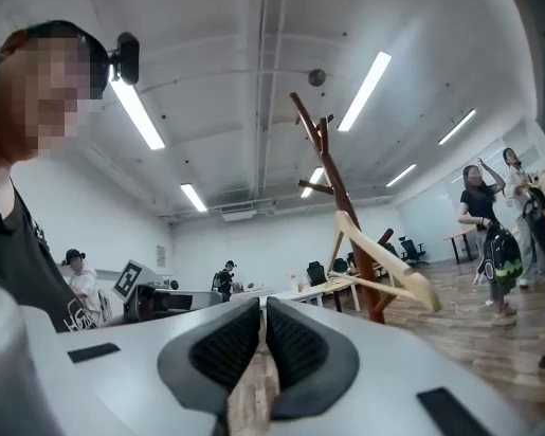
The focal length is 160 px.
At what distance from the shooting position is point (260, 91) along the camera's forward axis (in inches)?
70.00

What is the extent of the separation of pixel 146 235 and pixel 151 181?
126.8cm

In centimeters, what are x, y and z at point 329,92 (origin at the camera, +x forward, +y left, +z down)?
(223.2, -98.7, -212.1)

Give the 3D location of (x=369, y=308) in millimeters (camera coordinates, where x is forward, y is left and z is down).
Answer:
(283, -206, 190)

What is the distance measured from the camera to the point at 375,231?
505.2 centimetres

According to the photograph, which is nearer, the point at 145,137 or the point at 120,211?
the point at 145,137

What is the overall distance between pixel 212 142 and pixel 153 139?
3.816 ft

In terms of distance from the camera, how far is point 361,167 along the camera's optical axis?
4.754 metres

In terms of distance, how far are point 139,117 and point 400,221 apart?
755.6 centimetres

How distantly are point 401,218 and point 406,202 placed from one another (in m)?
0.645

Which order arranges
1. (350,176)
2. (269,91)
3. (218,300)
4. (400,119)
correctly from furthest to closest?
(350,176) → (400,119) → (269,91) → (218,300)

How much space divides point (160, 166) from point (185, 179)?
2.110ft

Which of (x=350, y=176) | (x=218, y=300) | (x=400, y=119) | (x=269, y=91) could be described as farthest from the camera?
(x=350, y=176)

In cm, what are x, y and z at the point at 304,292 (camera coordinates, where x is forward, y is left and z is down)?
(217.2, -46.3, 107.6)

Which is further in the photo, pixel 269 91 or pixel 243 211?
pixel 243 211

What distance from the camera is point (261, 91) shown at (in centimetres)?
186.9

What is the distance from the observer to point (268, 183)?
175.80 inches

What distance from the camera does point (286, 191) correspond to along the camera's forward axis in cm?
464.7

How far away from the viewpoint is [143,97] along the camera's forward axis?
4.672 ft

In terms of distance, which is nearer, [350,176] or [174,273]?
[174,273]

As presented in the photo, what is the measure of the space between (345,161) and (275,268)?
11.989ft

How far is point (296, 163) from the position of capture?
391.8 cm

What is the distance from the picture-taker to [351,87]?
84.98 inches
